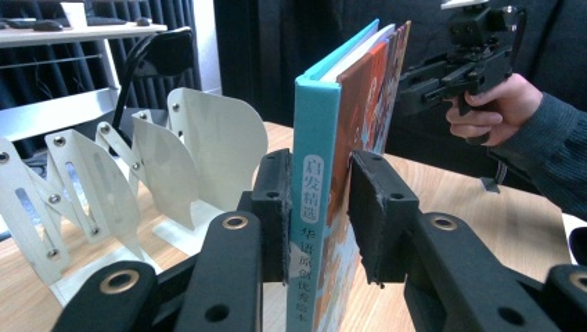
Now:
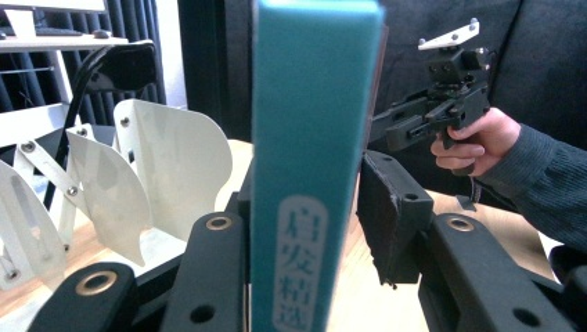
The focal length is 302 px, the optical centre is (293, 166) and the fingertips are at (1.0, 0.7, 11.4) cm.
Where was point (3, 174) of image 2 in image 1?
[88, 151]
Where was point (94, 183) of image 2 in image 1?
[152, 159]
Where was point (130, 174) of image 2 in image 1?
[181, 153]
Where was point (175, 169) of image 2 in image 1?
[216, 148]
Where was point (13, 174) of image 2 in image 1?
[95, 152]
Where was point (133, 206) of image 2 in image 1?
[183, 180]
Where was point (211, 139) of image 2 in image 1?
[248, 122]
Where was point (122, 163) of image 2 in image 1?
[174, 143]
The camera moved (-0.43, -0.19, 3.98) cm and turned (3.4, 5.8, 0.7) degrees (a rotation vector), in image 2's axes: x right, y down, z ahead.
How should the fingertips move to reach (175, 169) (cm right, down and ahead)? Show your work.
Match in image 1: (216, 148)
Lens distortion: small
Without the rotation = (216, 148) rotated by (-3.4, -5.8, -0.7) degrees = (183, 167)
Shift in x = 183 - 175 = 8 px, too small to triangulate
Estimated depth ≈ 33.5 cm
Right of the camera = (x - centre x) × depth / focal length = (175 - 293) × 33.5 / 302 = -13.1 cm
Down from the camera = (y - centre y) × depth / focal length = (169 - 166) × 33.5 / 302 = 0.3 cm
From the fingertips = (right, down, depth) - fingertips = (-13.1, 0.3, 33.5) - (1.0, 0.7, 11.4) = (-14.1, -0.4, 22.1) cm
Is that point where the fingertips would close? no
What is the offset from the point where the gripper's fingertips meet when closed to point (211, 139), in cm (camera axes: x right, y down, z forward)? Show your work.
Match in image 1: (248, 122)
Lens distortion: small
Without the rotation = (248, 122) rotated by (-3.4, -5.8, -0.7) degrees = (216, 140)
Shift in x = 216 - 211 = 5 px, too small to triangulate
Estimated depth ≈ 29.1 cm
Right of the camera = (x - centre x) × depth / focal length = (211 - 293) × 29.1 / 302 = -7.9 cm
Down from the camera = (y - centre y) × depth / focal length = (139 - 166) × 29.1 / 302 = -2.6 cm
From the fingertips = (right, down, depth) - fingertips = (-7.9, -2.6, 29.1) - (1.0, 0.7, 11.4) = (-8.9, -3.3, 17.7) cm
Is that point where the fingertips would close? no
